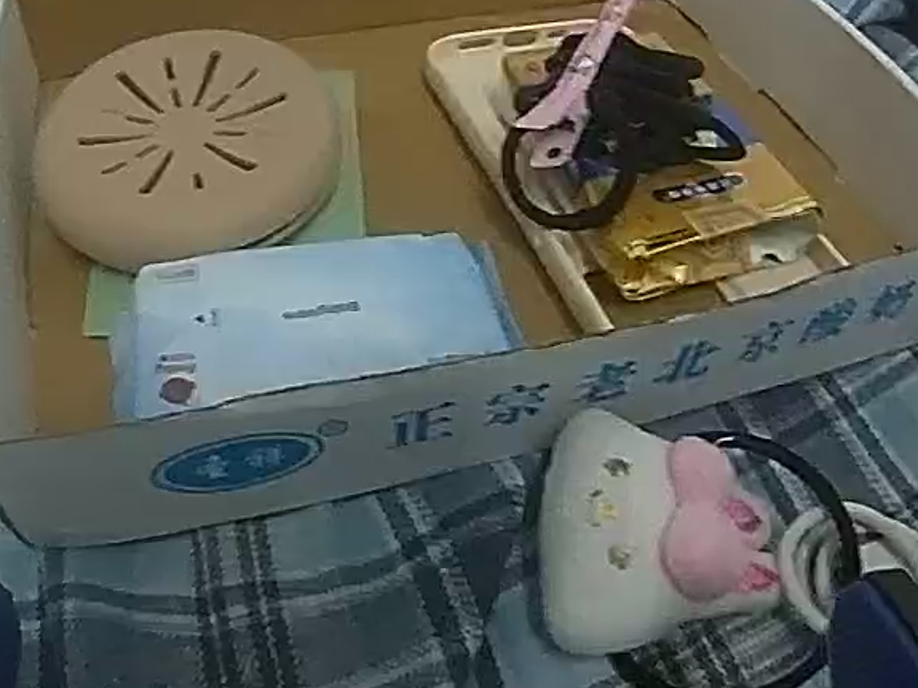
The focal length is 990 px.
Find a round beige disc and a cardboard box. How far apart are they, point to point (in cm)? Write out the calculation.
Round beige disc: pixel (200, 141), depth ≈ 23.7 cm
Cardboard box: pixel (883, 141), depth ≈ 25.3 cm
Difference in the image plane ≈ 18.5 cm
Depth difference = 25.3 - 23.7 = 1.6 cm
Distance = sqrt(difference in the image plane^2 + depth difference^2) = sqrt(18.5^2 + 1.6^2) = 18.6 cm
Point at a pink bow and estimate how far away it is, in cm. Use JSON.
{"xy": [714, 557], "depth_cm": 16.0}
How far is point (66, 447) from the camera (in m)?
0.158
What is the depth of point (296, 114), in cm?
24.4
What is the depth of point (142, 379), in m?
0.178
